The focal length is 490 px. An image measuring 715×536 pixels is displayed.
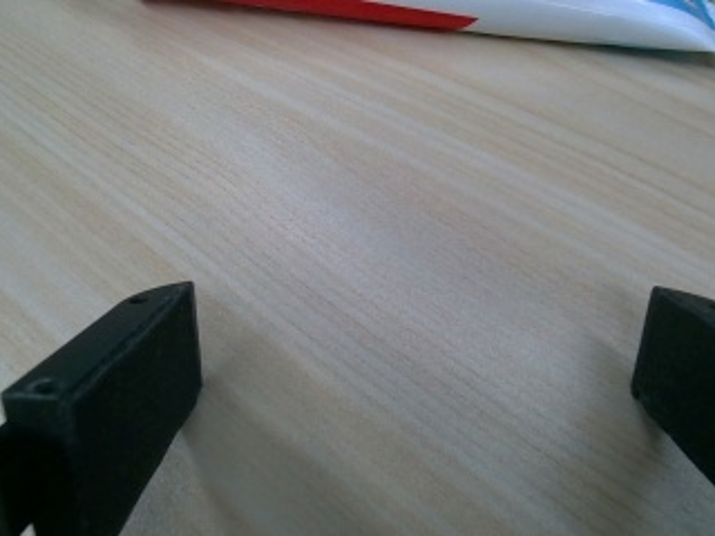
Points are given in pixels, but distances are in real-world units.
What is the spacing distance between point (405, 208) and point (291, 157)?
0.033m

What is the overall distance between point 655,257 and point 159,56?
0.147 m

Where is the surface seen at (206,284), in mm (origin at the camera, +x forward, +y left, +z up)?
(110, 34, -4)

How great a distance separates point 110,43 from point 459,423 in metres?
0.149

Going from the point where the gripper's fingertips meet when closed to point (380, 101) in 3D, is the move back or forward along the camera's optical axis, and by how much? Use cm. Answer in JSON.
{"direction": "forward", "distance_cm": 2.4}

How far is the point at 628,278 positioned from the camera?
0.358 feet

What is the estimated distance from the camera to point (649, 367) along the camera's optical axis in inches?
3.25

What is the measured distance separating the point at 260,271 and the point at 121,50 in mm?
91

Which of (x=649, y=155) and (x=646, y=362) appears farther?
(x=649, y=155)

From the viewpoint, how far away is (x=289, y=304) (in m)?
0.108

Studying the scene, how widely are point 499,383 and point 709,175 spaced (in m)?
0.082

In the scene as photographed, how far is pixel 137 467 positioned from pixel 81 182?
8.6 cm

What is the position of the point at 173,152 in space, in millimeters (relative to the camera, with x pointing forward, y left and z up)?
(129, 48, 30)

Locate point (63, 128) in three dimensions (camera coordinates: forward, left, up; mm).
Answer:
(134, 80, 38)

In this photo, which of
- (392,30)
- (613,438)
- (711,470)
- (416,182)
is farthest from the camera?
(392,30)

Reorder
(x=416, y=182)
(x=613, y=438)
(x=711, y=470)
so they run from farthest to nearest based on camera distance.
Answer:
(x=416, y=182) > (x=613, y=438) > (x=711, y=470)

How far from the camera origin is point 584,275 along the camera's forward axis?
11.0cm

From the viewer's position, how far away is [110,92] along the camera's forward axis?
14.0 centimetres

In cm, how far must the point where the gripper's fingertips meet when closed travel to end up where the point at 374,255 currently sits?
1.2

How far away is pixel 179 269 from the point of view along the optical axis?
0.368ft

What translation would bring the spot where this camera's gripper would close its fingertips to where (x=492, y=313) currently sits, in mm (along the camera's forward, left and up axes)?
(-7, -18, -4)

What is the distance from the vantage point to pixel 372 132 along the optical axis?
131mm

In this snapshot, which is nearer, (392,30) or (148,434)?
(148,434)

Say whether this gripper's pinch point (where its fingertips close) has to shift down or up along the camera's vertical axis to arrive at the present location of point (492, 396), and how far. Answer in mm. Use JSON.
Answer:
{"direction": "down", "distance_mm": 19}

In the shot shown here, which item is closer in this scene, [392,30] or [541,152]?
[541,152]

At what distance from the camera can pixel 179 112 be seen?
0.445 feet

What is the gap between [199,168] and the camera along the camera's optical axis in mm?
126
